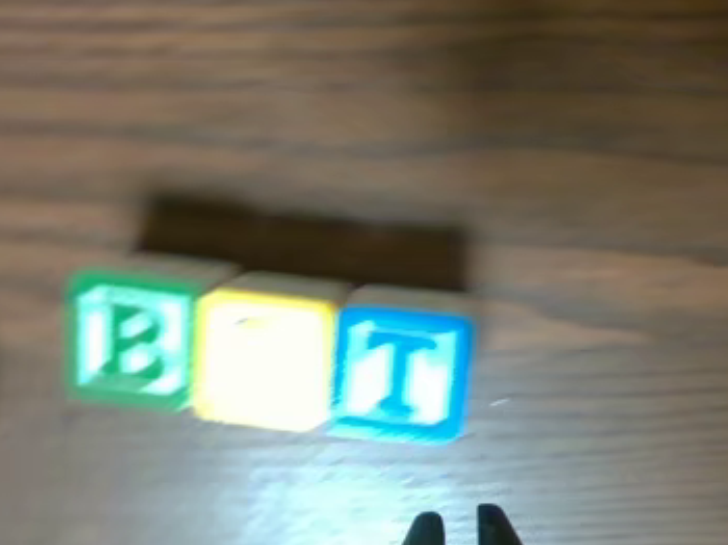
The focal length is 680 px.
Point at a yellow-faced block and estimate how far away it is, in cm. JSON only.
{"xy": [265, 348], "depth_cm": 15.3}
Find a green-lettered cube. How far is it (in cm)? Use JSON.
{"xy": [130, 300], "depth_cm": 15.1}
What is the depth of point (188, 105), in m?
0.17
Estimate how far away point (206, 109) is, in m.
0.17
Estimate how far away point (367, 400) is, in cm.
15.5
